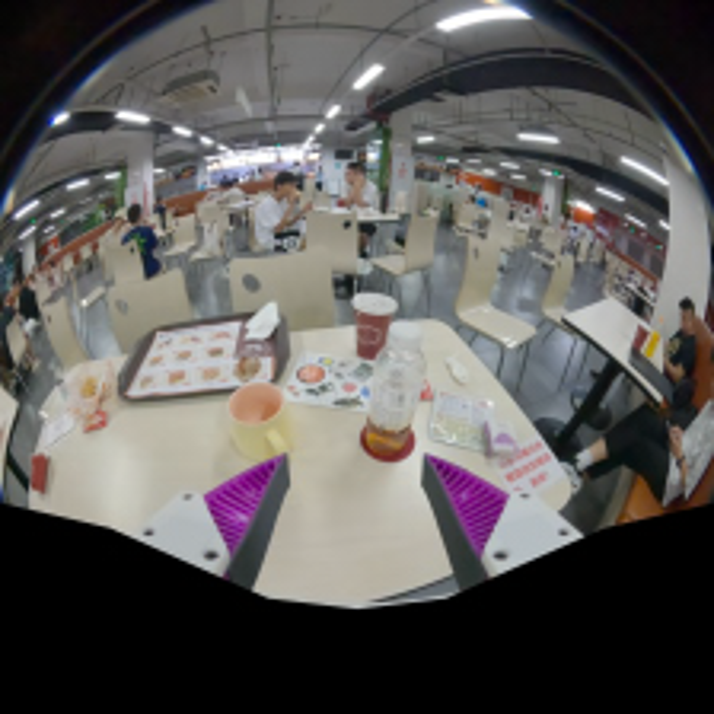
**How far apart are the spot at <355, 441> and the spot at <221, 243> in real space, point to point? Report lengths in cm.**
269.5 cm.

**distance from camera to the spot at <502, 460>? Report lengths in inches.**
15.6 in.

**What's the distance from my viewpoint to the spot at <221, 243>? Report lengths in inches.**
94.0 in.

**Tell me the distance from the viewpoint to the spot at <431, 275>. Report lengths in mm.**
3477 mm.

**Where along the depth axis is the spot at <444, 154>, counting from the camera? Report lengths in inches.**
242.9 in.

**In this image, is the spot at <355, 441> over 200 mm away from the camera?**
Yep.

